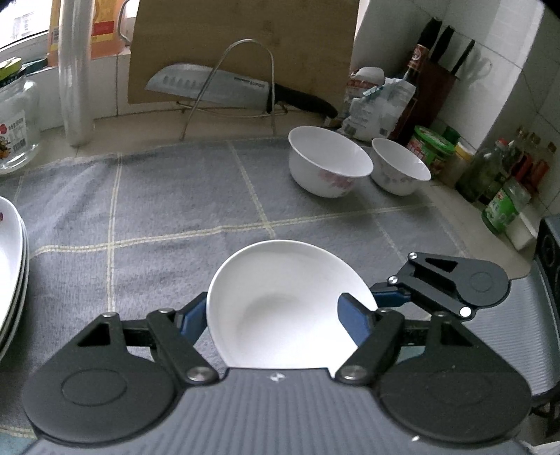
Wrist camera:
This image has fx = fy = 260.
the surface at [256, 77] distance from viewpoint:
32.0 centimeters.
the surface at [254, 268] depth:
15.8 centimeters.
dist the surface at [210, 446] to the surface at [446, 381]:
5.6 centimeters.
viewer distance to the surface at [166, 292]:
18.1 centimeters.
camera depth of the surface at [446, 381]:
4.7 centimeters.
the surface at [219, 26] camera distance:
26.1 centimeters.
